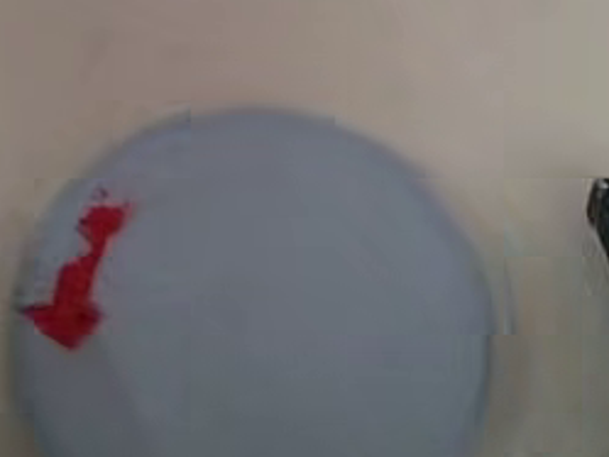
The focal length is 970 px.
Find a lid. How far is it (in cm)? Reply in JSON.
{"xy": [255, 340], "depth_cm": 9.3}
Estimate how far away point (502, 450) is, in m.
0.09
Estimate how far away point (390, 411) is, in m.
0.09
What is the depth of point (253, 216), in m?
0.10
